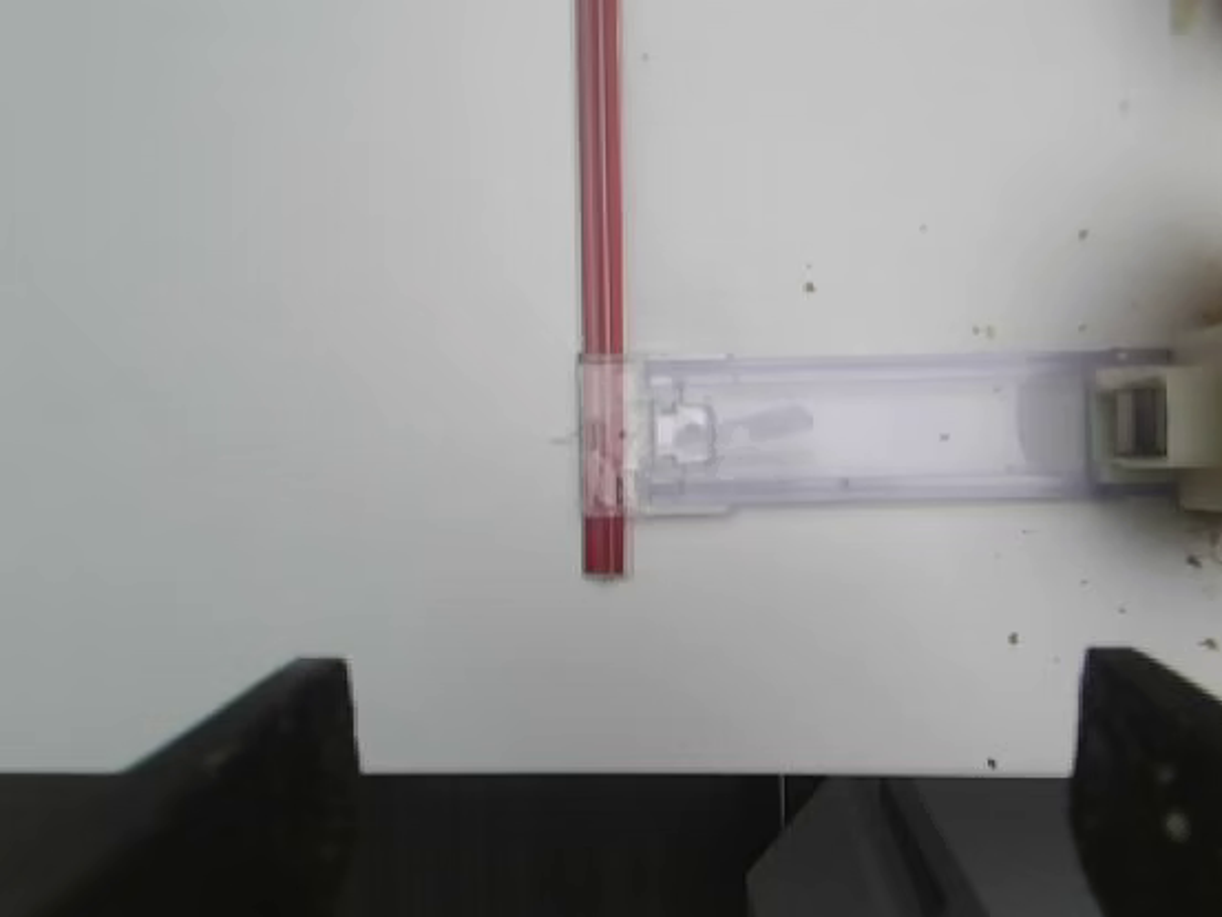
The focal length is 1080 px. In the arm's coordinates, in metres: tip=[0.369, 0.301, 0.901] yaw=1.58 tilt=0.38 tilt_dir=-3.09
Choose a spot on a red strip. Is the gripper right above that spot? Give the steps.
Red strip: at (611, 524)
Going straight down, the gripper lands at: (720, 595)
Error right in the image ≈ -0.027 m
Error up in the image ≈ 0.018 m
Image right, in the arm's axes = (cos(yaw), sin(yaw)) = (cos(1.58), sin(1.58)) = (-0.009, 1.000)
Image up, in the arm's axes = (-sin(yaw), cos(yaw)) = (-1.000, -0.009)
Move = error right × image right + error up × image up = -0.027 × (-0.009, 1.000) + 0.018 × (-1.000, -0.009) = (-0.018, -0.027) m
Target = tip + move = (0.369, 0.301) + (-0.018, -0.027) = (0.351, 0.274) m
Length of the move = √((-0.018)² + (-0.027)²) = 0.032 m
Lined up (within 0.02 m)? 0.032 ≥ 0.02, so no
